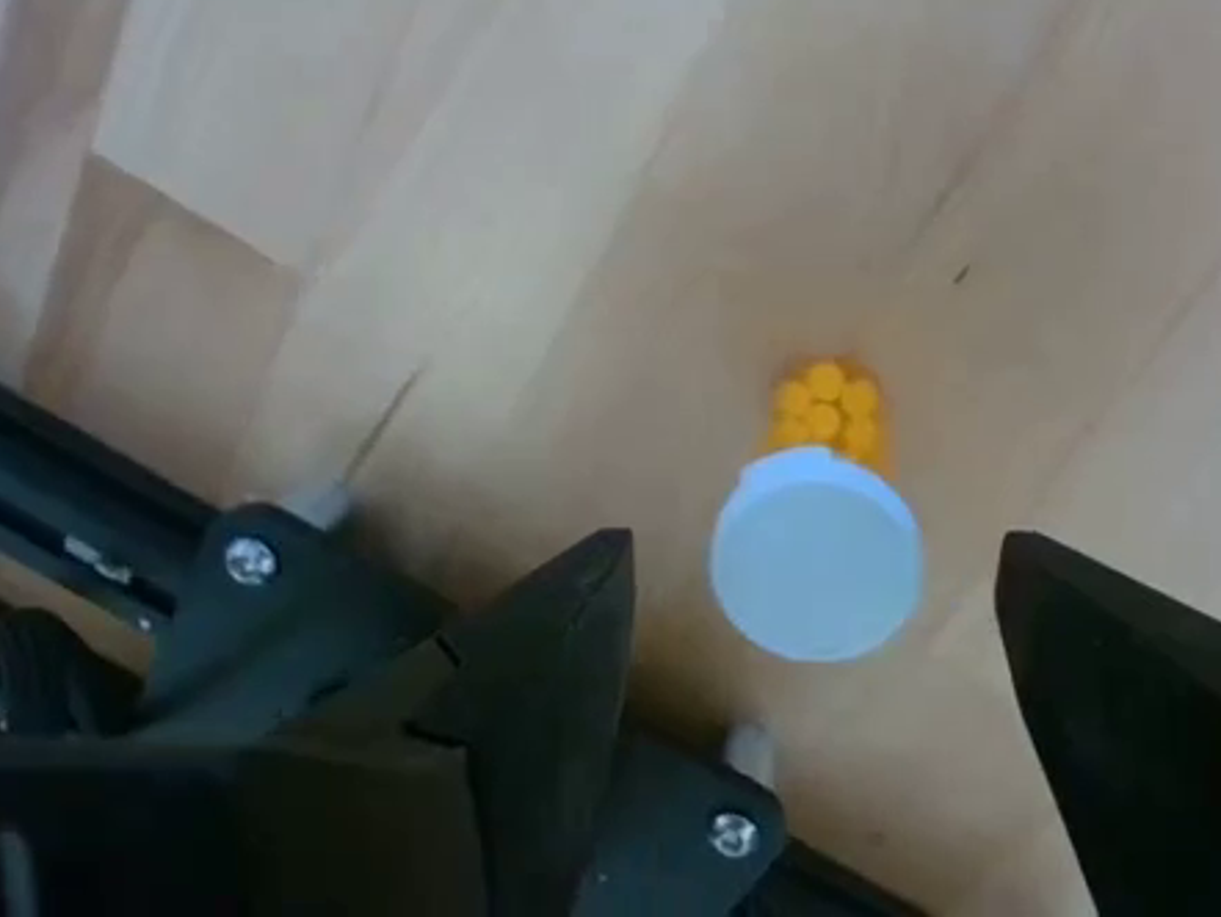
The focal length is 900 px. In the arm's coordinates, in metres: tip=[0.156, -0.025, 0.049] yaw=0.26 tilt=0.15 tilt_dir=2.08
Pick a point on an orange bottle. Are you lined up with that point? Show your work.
Orange bottle: at (816, 545)
Going straight down, the gripper lands at: (812, 575)
Error right in the image ≈ 0.001 m
Error up in the image ≈ 0.004 m
Image right, in the arm's axes = (cos(yaw), sin(yaw)) = (cos(0.26), sin(0.26)) = (0.966, 0.257)
Image up, in the arm's axes = (-sin(yaw), cos(yaw)) = (-0.257, 0.966)
Move = error right × image right + error up × image up = 0.001 × (0.966, 0.257) + 0.004 × (-0.257, 0.966) = (0.000, 0.004) m
Target = tip + move = (0.156, -0.025) + (0.000, 0.004) = (0.156, -0.021) m
Distance to move = √(0.000² + 0.004²) = 0.004 m
Lined up (within 0.02 m)? 0.004 < 0.02, so yes
